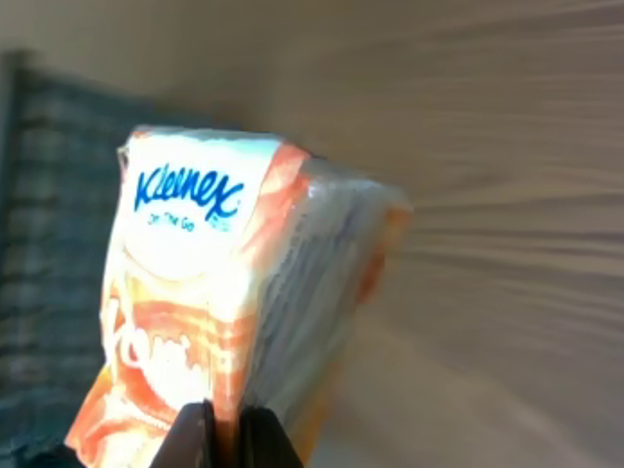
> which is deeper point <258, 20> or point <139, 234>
Point <258, 20>.
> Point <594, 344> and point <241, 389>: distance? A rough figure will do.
0.26m.
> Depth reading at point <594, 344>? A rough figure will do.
0.30m.
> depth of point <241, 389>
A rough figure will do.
0.09m.
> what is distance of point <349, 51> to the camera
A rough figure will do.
0.52m.
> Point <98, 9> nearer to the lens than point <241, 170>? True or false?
False.
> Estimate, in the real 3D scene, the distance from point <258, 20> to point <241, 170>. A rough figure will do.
0.66m.
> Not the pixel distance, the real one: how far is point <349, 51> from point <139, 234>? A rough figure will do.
0.45m.
